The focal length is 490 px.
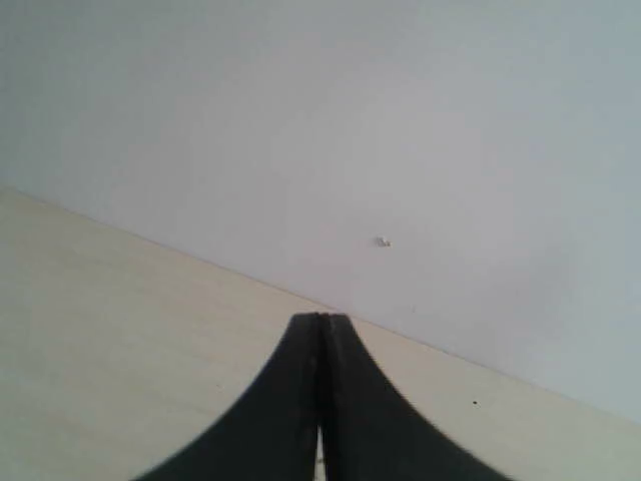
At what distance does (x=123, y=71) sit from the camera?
0.658 meters

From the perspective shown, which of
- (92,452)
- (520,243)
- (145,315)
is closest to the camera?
(92,452)

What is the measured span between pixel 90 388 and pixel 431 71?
52.6cm

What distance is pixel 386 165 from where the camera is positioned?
683 millimetres

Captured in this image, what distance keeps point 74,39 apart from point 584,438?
2.722ft

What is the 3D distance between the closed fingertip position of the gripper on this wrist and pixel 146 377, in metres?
0.384

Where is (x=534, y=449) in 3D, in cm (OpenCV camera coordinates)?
(24.0, 25.8, 55.5)

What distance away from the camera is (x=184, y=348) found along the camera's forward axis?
510mm

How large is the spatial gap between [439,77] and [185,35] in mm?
333

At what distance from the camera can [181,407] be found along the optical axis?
1.410 feet

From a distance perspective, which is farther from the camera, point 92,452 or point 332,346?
point 92,452

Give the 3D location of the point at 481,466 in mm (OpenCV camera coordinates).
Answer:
(20, 30, 61)

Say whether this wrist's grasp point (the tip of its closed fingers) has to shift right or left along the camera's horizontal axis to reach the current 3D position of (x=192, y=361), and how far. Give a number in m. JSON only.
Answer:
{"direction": "left", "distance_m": 0.127}

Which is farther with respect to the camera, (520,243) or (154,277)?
(520,243)

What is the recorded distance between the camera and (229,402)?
0.457m

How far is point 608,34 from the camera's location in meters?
0.625

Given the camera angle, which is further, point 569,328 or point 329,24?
point 569,328

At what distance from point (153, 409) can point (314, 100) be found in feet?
1.381

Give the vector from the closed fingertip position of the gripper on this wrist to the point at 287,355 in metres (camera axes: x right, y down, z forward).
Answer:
(-0.007, -0.006, -0.027)

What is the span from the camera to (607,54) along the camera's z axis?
632 mm

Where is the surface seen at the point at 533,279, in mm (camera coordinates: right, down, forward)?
(313, 89, 725)

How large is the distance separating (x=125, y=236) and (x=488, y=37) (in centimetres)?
56.1

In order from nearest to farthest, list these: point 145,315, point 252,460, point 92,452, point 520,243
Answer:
point 252,460 < point 92,452 < point 145,315 < point 520,243

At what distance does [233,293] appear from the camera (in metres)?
0.661

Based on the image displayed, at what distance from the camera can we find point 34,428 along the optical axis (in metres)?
0.362

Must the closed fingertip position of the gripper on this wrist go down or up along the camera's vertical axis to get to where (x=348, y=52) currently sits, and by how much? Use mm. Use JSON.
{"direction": "up", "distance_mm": 246}

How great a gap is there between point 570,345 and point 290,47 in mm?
598
